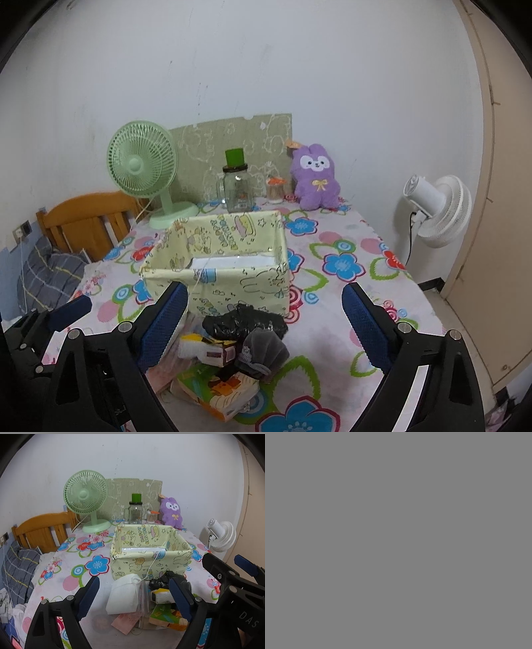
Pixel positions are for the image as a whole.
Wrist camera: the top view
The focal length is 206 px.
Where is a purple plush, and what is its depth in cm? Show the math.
Location: (315, 180)
Endpoints: (294, 181), (335, 174)
Apparent span = √((335 − 294)² + (181 − 174)²) = 42 px
Physical span ≈ 12.4 cm
Depth = focal length × physical span / apparent span = 206 × 12.4 / 42 = 60.8 cm
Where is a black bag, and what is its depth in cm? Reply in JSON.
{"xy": [245, 323], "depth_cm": 22.3}
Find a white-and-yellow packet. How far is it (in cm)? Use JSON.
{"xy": [203, 349], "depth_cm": 16.2}
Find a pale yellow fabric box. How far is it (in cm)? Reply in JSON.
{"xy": [233, 286], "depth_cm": 23.4}
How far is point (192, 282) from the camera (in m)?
0.232
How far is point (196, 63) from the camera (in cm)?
48.4
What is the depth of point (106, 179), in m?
0.649
